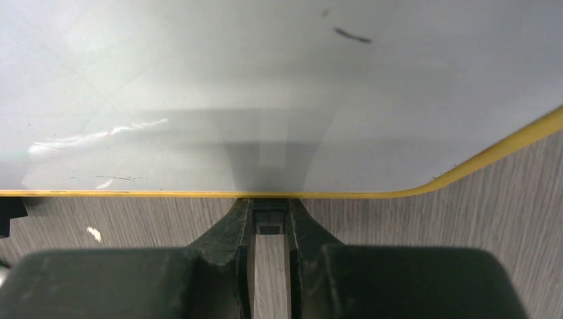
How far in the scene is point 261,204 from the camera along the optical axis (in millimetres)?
126

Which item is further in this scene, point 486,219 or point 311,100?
point 486,219

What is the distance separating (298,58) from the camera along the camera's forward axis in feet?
0.212

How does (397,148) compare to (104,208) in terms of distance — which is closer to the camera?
(397,148)

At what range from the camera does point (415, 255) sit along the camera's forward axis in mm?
35

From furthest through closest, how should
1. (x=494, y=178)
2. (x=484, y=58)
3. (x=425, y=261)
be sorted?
(x=494, y=178)
(x=484, y=58)
(x=425, y=261)

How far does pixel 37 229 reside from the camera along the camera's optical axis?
0.165 meters

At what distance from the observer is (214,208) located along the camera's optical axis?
6.07 inches

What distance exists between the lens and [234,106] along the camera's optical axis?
0.078 meters

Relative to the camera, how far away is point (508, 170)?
0.455 feet

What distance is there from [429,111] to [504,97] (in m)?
0.017

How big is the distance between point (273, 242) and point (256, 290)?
37 millimetres

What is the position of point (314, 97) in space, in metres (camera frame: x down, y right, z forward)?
(-0.016, 0.008, 0.075)

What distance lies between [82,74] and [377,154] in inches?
3.43

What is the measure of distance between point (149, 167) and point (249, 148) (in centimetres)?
4.0

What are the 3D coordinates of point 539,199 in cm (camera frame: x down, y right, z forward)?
(2.0, 12.8, 14.3)

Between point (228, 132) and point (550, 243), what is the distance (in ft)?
0.581

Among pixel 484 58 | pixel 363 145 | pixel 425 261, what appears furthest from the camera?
pixel 363 145

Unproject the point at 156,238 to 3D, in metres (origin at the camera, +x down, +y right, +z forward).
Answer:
(0.045, -0.071, 0.163)

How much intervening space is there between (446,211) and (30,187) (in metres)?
0.193

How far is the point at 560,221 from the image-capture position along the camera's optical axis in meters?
0.147

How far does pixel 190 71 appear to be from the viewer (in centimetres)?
6.8

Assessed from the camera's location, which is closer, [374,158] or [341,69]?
[341,69]
